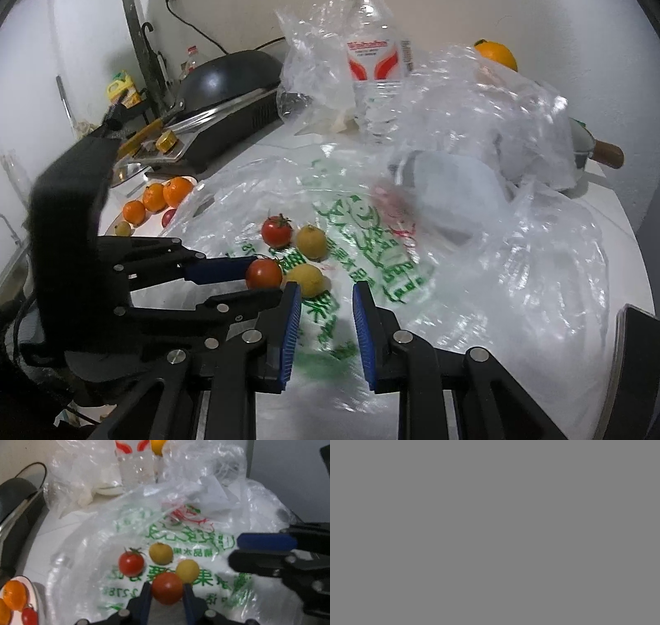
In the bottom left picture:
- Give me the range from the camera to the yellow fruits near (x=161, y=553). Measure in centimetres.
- 14.9 centimetres
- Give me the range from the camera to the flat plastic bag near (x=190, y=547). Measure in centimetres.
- 17.4 centimetres
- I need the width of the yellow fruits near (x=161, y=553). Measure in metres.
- 0.027 metres
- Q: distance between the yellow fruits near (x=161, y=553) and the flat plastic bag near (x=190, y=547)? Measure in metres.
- 0.044 metres
